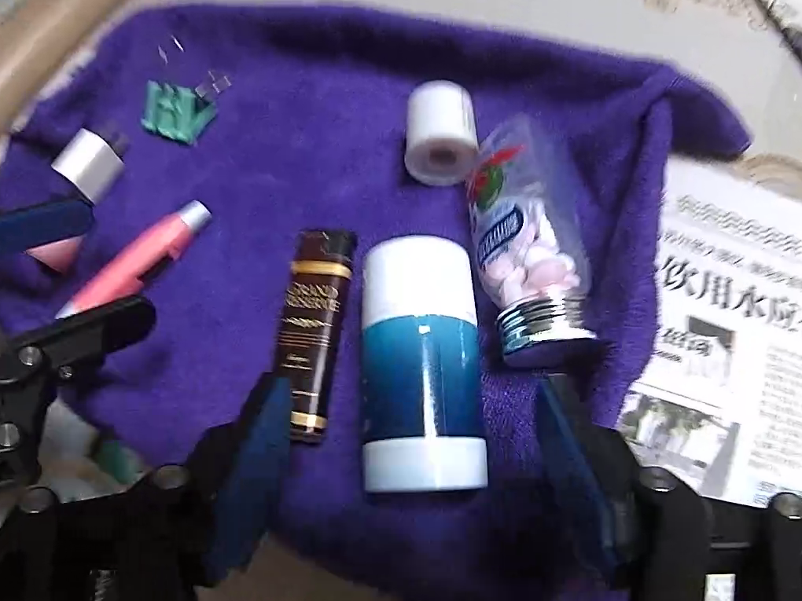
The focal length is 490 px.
Find the depth of the white tape roll at x=440, y=154. [inches] Tell me briefly.
Approximately 7.3 inches.

Jaw opening for the white tape roll at x=440, y=154 in inches? Tell me briefly.
1.1 inches wide.

What distance is the cylindrical bottle at x=314, y=310 from the camera at in inches? Tell me briefly.
Depth: 6.6 inches.

